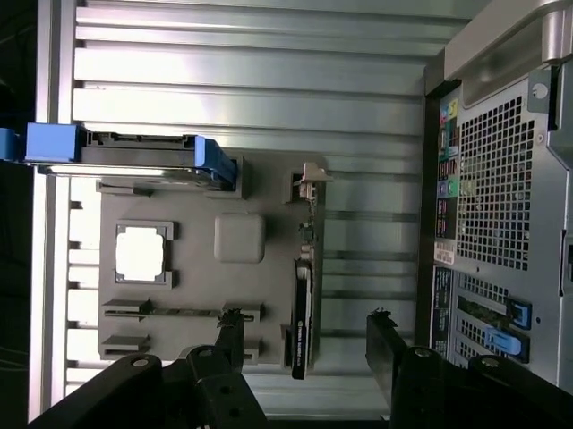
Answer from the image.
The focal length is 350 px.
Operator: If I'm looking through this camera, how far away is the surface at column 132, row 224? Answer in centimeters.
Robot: ~33.1cm.
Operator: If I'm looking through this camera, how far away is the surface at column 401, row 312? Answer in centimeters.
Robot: ~35.4cm.
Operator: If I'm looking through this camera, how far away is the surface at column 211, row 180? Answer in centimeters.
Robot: ~24.5cm.
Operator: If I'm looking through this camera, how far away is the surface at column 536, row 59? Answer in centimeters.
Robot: ~21.1cm.
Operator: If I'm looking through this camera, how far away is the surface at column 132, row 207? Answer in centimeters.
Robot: ~34.2cm.
